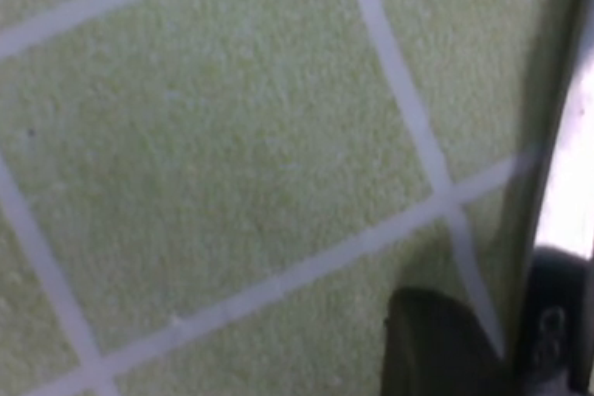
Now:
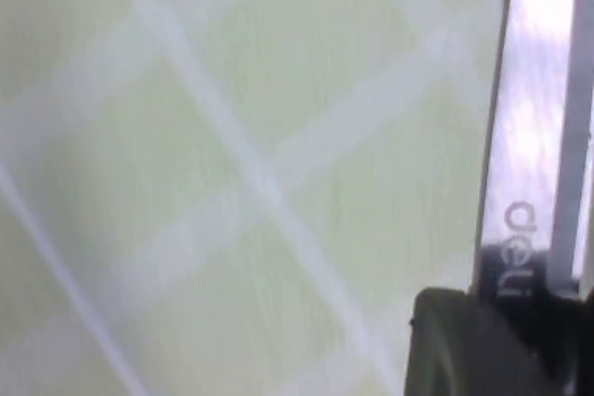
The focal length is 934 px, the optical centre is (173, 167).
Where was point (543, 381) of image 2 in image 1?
on the gripper
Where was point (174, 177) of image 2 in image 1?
out of view
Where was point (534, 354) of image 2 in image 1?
on the gripper
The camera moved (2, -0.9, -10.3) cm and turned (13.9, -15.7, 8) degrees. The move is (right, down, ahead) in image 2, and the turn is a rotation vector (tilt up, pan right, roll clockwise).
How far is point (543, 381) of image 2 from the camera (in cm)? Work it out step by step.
In image 1: it moves with the camera, so can't triangulate
Depth ~ 8.6 cm
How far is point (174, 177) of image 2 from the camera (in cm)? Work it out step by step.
In image 1: out of view, so can't triangulate
Depth ~ 21.0 cm
